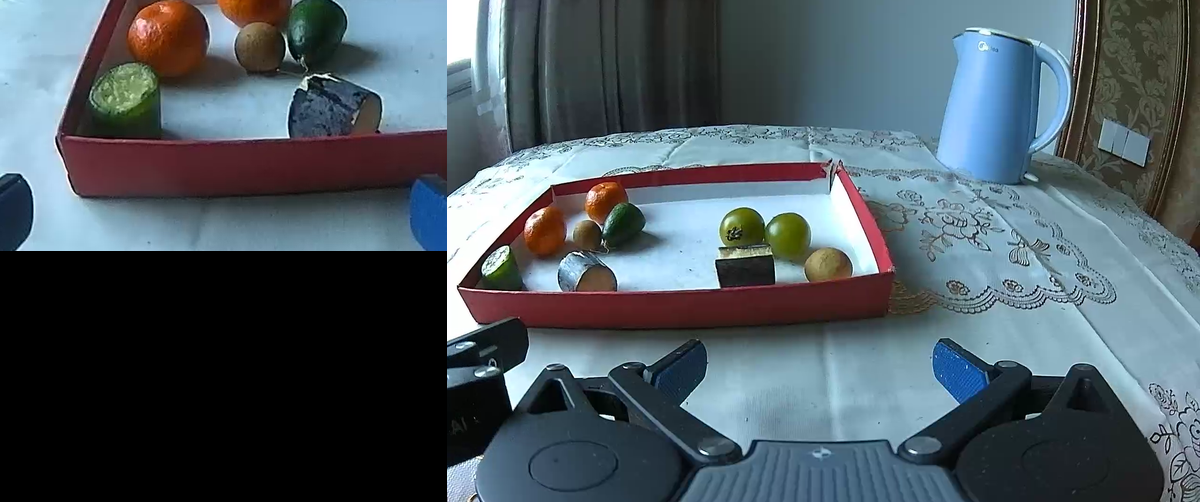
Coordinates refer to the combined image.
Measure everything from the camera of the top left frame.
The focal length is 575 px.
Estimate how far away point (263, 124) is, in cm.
27.6
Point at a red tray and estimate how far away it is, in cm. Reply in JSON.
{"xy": [377, 164], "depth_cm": 22.0}
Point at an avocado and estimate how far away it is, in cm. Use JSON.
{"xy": [317, 30], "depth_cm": 30.5}
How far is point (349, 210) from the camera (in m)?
0.222
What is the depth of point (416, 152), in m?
0.215
